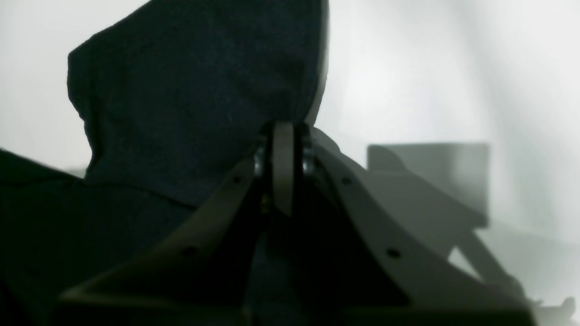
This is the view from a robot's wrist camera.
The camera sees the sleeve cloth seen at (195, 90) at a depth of 14.9 cm.
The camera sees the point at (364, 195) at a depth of 7.7 cm.
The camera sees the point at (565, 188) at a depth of 9.2 cm.
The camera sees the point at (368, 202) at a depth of 7.4 cm.
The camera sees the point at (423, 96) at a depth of 10.9 cm.
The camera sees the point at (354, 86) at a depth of 12.1 cm.
